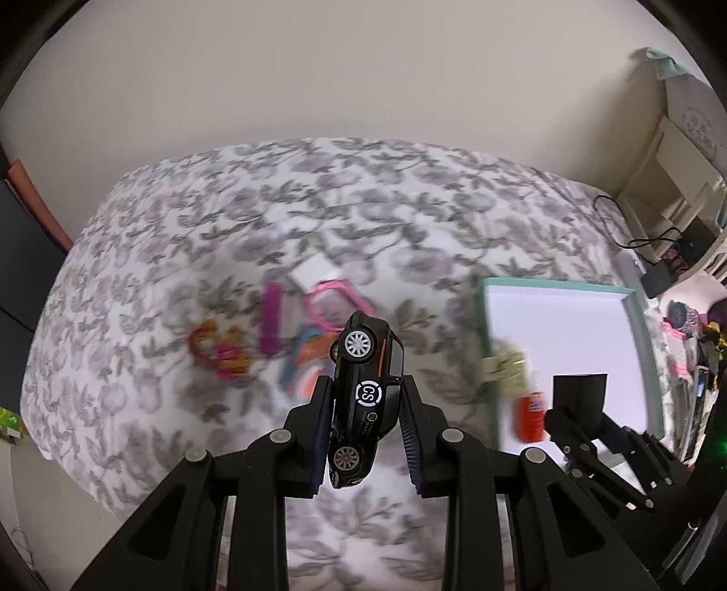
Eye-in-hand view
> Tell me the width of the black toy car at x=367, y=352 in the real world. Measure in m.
0.025 m
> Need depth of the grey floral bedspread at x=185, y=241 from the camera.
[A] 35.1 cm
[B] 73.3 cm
[A] 35.1 cm
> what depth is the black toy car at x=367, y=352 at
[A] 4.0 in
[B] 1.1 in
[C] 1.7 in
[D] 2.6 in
[A] 4.0 in
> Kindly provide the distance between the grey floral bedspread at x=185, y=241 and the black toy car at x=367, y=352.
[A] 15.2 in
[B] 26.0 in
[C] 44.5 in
[A] 15.2 in
